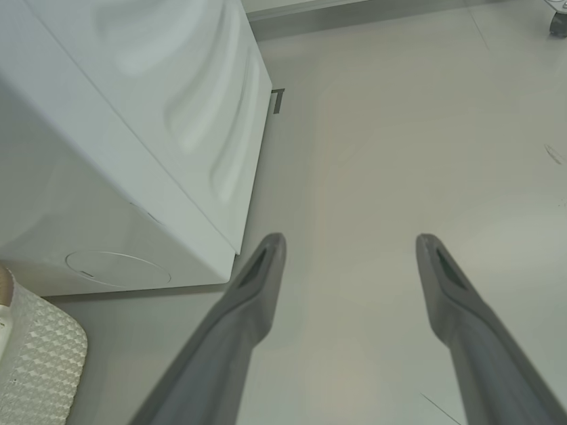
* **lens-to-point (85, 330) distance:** 50 cm.
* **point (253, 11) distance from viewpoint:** 90 cm.
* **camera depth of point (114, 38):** 31 cm.
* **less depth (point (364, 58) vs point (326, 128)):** Point (326, 128).
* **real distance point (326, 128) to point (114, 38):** 41 cm.
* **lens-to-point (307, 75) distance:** 80 cm.
